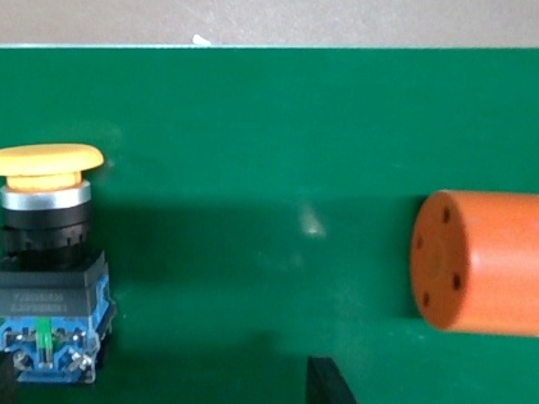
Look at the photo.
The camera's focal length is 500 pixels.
Q: A vertical line starts at the photo's centre and slides sideways. To cross the cylinder at (504, 263) before reaching a side edge, which way should it slide, right or left?
A: Right
Q: Which side of the yellow button at (50, 167) do I nudge, left or right, so it ends up farther from the middle of the image?
A: Right
Q: Between the cylinder at (504, 263) and the yellow button at (50, 167), which would min() with key set to pixel x return, the cylinder at (504, 263) or the yellow button at (50, 167)?
A: The yellow button
